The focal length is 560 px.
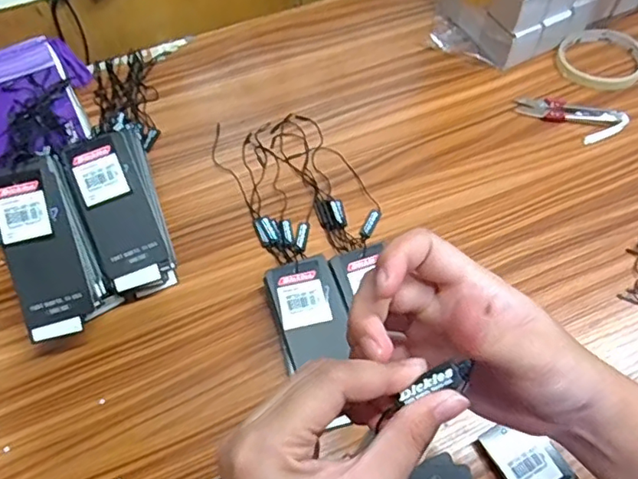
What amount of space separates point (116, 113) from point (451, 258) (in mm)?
428

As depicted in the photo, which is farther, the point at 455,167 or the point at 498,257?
the point at 455,167

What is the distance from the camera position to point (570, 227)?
0.489 metres

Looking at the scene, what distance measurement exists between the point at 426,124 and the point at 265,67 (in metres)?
0.182

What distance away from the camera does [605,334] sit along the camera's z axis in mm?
436

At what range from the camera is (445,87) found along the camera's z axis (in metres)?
0.577

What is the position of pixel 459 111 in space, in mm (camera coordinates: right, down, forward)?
(142, -129, 562)

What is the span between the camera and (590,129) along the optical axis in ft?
1.776

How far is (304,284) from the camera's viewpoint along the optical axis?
17.22 inches

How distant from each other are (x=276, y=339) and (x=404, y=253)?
0.232 metres

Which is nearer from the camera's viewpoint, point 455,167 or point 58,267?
point 58,267

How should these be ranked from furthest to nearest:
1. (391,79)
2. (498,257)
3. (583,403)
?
(391,79) → (498,257) → (583,403)

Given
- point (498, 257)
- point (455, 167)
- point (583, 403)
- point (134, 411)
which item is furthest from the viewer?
point (455, 167)

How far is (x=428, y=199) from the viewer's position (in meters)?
0.503

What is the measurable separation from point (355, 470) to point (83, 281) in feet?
0.973

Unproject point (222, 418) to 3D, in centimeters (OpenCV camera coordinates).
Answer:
(-7.1, 13.2, 41.2)

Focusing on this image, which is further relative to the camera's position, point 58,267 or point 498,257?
point 498,257

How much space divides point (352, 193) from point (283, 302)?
0.132 m

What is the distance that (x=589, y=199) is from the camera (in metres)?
0.505

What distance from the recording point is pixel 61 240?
0.421m

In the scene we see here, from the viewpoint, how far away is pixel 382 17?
63.3 centimetres

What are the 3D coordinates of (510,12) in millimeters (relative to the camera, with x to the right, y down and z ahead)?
(184, -218, 536)

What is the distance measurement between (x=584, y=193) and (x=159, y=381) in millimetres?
403
